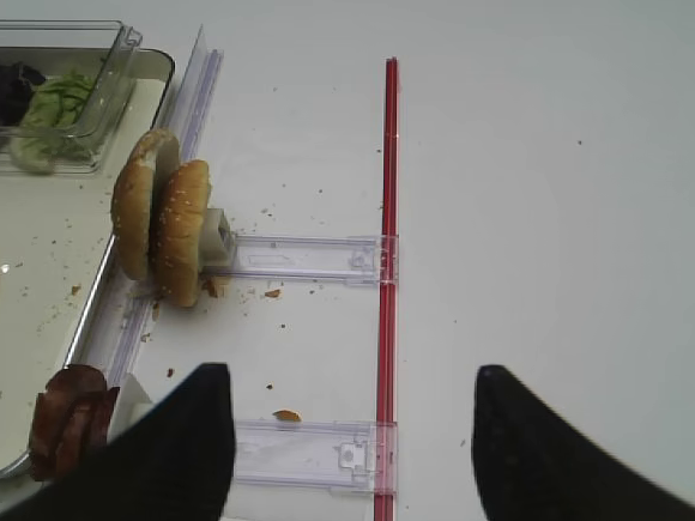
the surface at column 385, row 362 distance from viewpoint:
366 mm
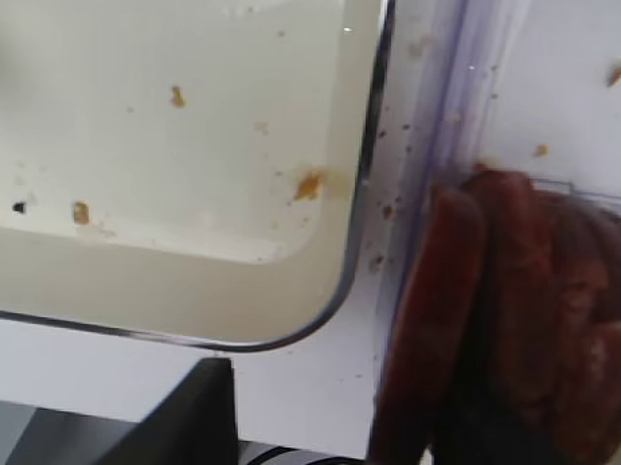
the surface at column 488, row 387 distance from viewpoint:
104 mm
